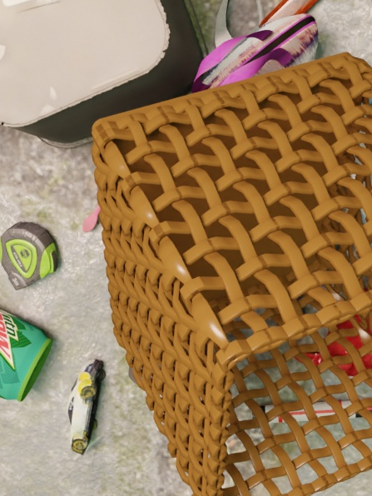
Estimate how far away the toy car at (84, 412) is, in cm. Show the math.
Endpoints: (94, 359), (76, 453)
Physical span ≈ 10.4 cm
Apparent span = √((94 - 76)² + (453 - 359)²) = 96 px
Focal length ≈ 760 px
Depth = focal length · physical span / apparent span = 760 · 10.4 / 96 = 82.3 cm
